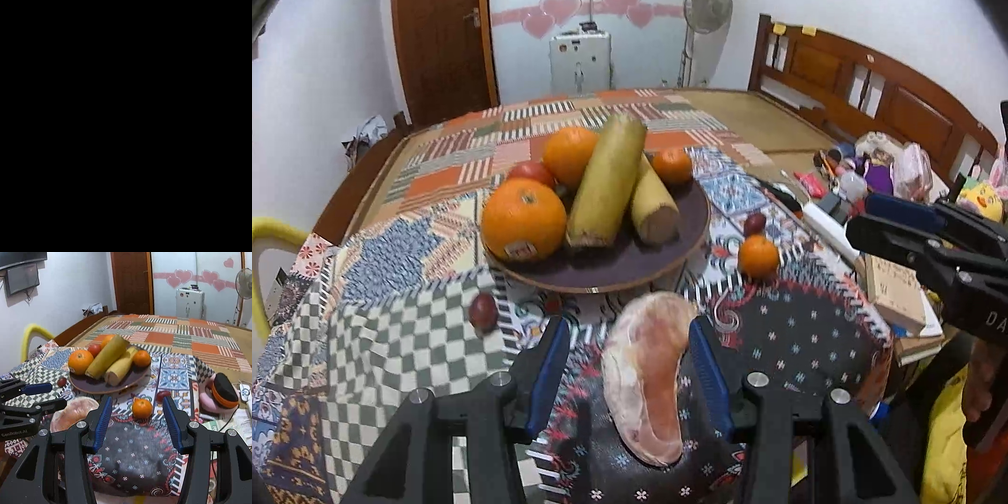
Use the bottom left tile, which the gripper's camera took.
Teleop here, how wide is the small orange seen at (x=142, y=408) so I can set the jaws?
0.033 metres
